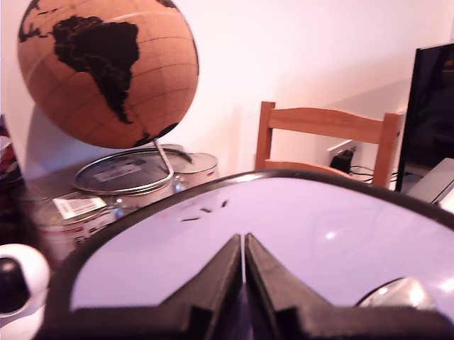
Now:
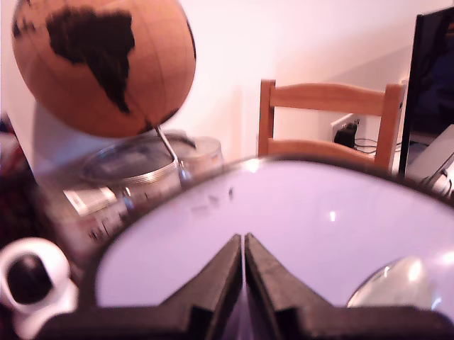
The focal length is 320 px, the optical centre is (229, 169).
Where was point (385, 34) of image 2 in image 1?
[384, 66]
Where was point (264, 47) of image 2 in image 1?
[266, 70]
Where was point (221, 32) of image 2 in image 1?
[225, 52]
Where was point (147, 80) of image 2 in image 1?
[148, 91]
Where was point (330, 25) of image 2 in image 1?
[331, 54]
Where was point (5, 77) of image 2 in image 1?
[5, 80]
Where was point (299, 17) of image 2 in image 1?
[302, 44]
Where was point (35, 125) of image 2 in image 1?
[31, 130]
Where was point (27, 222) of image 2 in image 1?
[12, 227]
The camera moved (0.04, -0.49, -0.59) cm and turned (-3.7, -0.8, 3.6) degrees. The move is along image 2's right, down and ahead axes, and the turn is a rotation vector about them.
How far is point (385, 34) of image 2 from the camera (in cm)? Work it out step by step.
Match in image 1: (384, 66)
Lens distortion: small
Corrected for the turn = (384, 66) rotated by (3.7, 0.8, -3.6) degrees = (386, 32)
Parallax in y = 32 - 34 = -2 px, too small to triangulate
Estimated depth ≈ 126.5 cm
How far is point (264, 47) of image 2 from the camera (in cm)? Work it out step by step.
Match in image 1: (266, 70)
Lens distortion: small
Corrected for the turn = (266, 70) rotated by (3.7, 0.8, -3.6) degrees = (264, 44)
Parallax in y = 44 - 47 = -3 px, too small to triangulate
Estimated depth ≈ 84.6 cm
